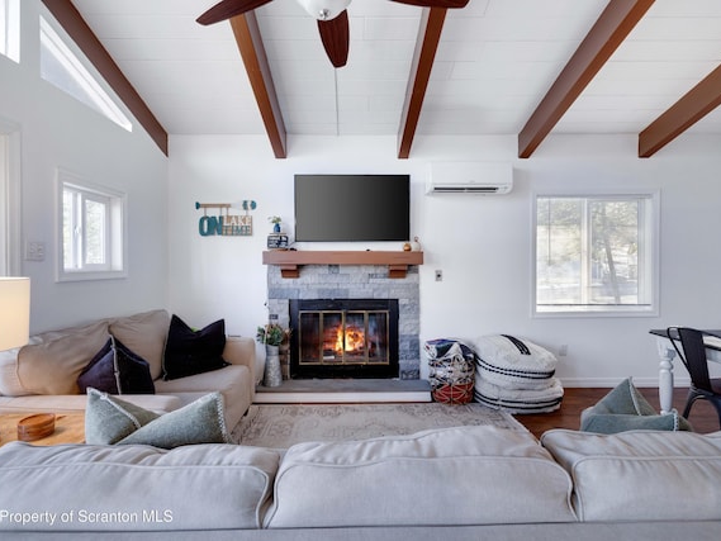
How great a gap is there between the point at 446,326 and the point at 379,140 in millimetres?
1949

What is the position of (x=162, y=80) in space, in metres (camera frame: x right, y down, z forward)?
(-1.59, -1.53, 2.85)

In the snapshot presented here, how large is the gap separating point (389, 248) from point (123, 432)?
9.29 ft

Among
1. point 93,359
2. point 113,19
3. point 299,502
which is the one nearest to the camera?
point 299,502

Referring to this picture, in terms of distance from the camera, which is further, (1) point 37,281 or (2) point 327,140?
(2) point 327,140

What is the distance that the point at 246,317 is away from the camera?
3501 millimetres

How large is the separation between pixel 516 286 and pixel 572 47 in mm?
2014

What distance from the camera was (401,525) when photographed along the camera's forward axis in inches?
26.5

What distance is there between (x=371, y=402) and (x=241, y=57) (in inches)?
115

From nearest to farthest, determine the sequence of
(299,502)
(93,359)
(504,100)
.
1. (299,502)
2. (93,359)
3. (504,100)

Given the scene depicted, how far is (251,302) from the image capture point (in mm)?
3506

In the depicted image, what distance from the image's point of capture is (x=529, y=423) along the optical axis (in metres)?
2.83

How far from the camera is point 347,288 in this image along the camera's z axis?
353cm

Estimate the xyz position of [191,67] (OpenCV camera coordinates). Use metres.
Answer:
(-1.30, -1.56, 2.73)

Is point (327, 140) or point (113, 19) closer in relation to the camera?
point (113, 19)

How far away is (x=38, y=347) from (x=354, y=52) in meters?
2.67

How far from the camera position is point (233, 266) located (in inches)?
138

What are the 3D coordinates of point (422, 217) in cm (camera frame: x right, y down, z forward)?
(61, -53, 354)

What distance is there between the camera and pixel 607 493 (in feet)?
2.33

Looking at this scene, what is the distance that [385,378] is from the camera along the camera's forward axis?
353 cm

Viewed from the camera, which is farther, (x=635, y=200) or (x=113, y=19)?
(x=635, y=200)

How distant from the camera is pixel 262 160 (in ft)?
11.5

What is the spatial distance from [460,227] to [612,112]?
1.64m
